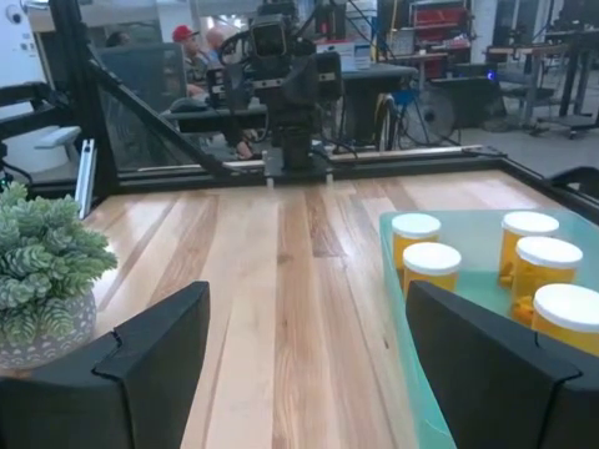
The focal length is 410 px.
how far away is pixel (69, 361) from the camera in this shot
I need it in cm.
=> ~6.0 cm
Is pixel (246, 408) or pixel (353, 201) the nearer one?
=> Pixel (246, 408)
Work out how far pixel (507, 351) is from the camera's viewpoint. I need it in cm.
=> ~7.0 cm
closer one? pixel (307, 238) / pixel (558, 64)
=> Pixel (307, 238)
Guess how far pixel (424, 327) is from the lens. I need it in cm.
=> ~9.7 cm
